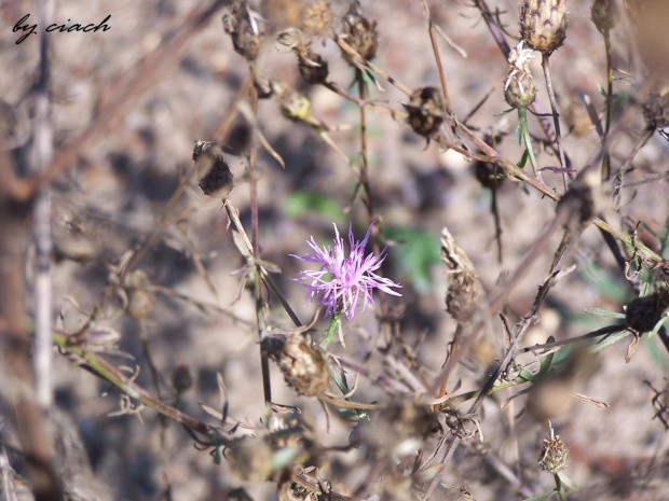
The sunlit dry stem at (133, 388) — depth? I'd say 0.171 m.
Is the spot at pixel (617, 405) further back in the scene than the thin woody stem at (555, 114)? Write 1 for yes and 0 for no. 1
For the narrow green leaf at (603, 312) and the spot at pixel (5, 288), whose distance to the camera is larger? the narrow green leaf at (603, 312)
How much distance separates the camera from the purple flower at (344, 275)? 0.200 m, roughly.
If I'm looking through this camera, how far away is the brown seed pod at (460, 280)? Looks like 0.201 m.
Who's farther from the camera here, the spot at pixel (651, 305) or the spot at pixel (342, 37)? I'd go with the spot at pixel (342, 37).
